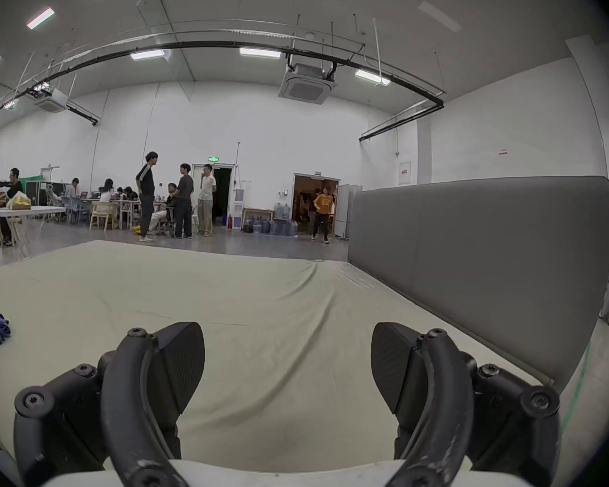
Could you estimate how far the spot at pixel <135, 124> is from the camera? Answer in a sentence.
The camera sees the spot at pixel <135, 124> at a depth of 535.4 cm.
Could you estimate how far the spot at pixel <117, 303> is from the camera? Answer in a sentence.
The camera sees the spot at pixel <117, 303> at a depth of 50.2 cm.
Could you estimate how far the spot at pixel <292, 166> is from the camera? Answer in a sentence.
The camera sees the spot at pixel <292, 166> at a depth of 705.5 cm.
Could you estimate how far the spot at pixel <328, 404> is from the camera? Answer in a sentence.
The camera sees the spot at pixel <328, 404> at a depth of 33.2 cm.
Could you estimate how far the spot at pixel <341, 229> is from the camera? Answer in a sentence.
The camera sees the spot at pixel <341, 229> at a depth of 705.3 cm.
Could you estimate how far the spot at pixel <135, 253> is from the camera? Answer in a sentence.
The camera sees the spot at pixel <135, 253> at a depth of 106.5 cm.
